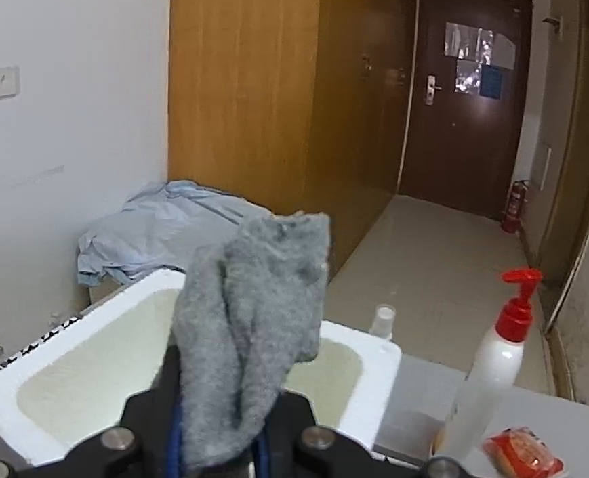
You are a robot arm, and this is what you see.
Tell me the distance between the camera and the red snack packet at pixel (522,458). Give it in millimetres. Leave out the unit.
318

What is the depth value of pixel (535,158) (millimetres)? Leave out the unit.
3103

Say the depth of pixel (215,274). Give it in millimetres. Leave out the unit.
121

